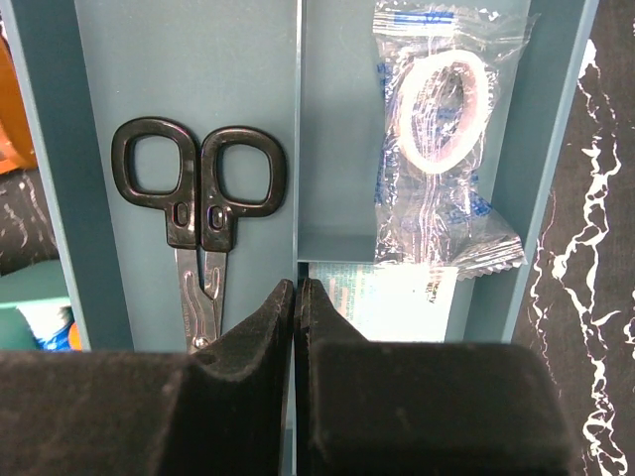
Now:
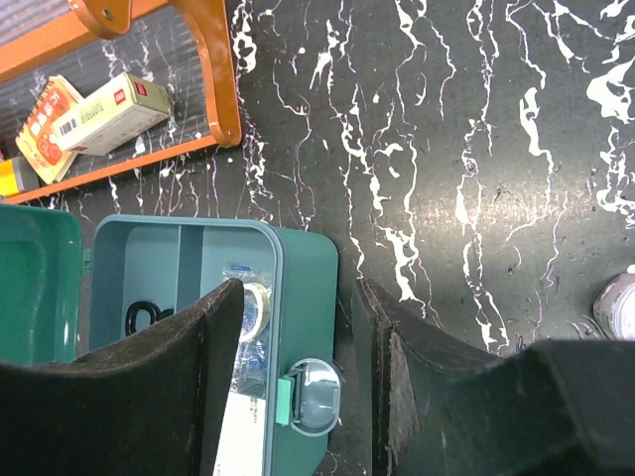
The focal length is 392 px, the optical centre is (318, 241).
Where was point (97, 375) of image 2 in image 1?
on the gripper
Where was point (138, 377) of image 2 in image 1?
on the gripper
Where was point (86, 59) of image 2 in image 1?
out of view
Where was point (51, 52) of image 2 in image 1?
out of view
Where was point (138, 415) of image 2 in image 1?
on the gripper
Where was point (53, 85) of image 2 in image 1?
out of view
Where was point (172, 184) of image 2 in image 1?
out of view
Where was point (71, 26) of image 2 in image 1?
out of view
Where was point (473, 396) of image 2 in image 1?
on the gripper
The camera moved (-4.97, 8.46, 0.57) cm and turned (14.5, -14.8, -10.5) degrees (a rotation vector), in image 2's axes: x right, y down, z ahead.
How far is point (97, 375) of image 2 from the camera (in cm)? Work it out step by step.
In image 1: it moves with the camera, so can't triangulate
Estimated depth ≈ 5.1 cm
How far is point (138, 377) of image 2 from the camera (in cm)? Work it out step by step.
In image 1: it moves with the camera, so can't triangulate
Estimated depth ≈ 6.2 cm
